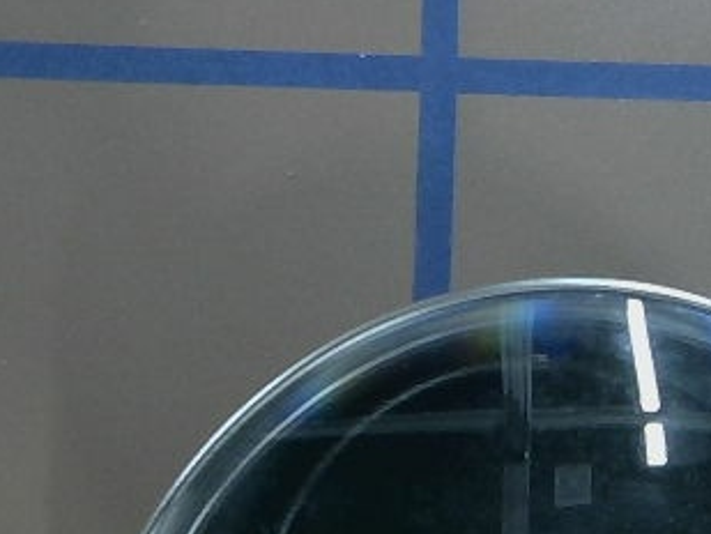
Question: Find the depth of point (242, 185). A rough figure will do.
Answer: ~0.30 meters.

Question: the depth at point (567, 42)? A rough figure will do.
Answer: ~0.29 meters.

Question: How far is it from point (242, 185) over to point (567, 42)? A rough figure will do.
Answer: ~0.10 meters.

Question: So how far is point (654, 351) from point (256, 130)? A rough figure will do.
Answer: ~0.13 meters.

